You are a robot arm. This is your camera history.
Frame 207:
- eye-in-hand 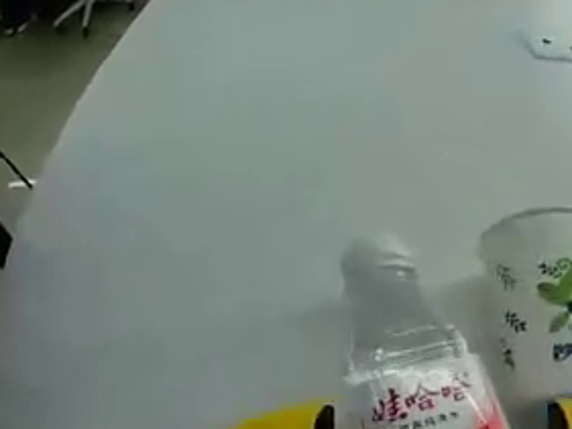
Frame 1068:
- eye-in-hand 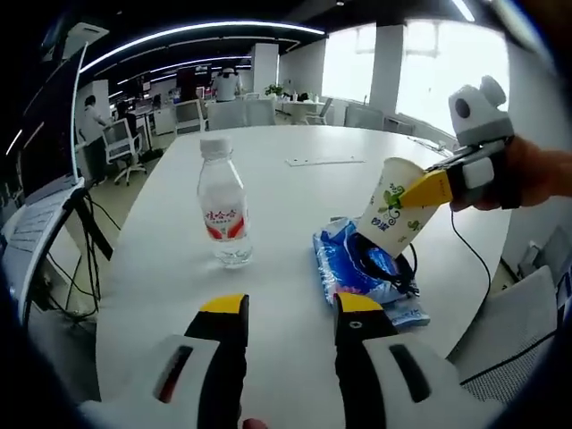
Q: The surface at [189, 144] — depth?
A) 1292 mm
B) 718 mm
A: B)
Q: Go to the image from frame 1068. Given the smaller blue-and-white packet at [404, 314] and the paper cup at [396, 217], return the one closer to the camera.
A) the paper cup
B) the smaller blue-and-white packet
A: A)
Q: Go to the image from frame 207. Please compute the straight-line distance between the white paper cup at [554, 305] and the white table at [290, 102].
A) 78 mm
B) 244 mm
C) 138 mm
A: B)
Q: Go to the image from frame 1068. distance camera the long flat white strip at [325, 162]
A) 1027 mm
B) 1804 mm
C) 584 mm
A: C)
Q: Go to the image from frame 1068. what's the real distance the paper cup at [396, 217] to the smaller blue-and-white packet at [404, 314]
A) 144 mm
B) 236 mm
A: A)
